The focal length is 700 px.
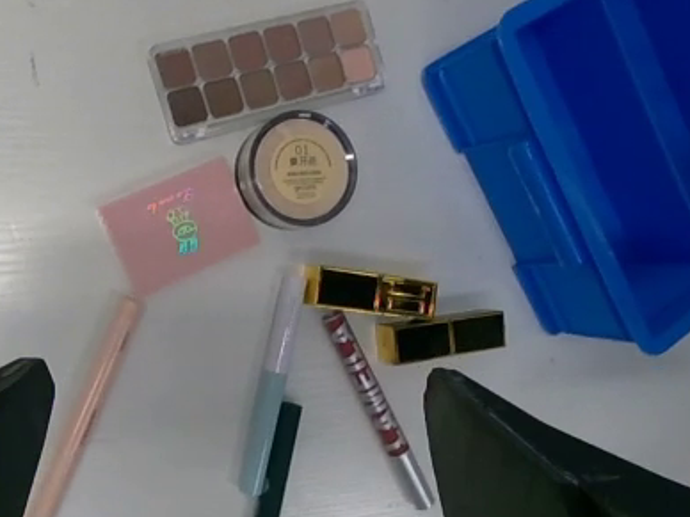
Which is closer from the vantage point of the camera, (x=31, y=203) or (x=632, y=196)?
(x=31, y=203)

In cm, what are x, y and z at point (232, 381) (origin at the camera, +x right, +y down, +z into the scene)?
(-6.3, 6.8, 38.0)

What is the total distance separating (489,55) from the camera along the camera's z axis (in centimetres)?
37.7

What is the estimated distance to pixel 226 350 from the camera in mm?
380

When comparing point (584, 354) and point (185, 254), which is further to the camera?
point (584, 354)

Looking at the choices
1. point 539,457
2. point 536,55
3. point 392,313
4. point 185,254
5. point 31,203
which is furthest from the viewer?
point 536,55

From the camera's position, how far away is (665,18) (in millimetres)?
483

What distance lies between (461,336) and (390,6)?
7.83 inches

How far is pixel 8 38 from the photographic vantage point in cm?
33.8

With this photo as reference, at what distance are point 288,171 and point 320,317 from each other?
3.43 inches

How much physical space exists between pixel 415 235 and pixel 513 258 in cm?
7.1

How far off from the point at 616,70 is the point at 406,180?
0.134 metres

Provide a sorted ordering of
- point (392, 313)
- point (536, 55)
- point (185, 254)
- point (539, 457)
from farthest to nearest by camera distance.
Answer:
point (536, 55) > point (392, 313) > point (185, 254) > point (539, 457)

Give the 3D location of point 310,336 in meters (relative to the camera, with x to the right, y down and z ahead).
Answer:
(-0.020, 0.045, 0.401)

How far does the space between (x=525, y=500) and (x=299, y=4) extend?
35.7 centimetres

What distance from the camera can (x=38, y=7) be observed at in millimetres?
344

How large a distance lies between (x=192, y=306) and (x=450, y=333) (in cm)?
15.0

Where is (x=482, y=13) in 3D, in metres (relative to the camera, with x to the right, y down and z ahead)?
(0.083, -0.150, 0.452)

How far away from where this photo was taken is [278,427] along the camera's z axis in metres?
0.386

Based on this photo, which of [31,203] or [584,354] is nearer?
[31,203]

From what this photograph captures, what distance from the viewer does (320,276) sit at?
383 millimetres

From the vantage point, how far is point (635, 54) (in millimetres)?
495

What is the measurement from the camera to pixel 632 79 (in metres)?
0.421
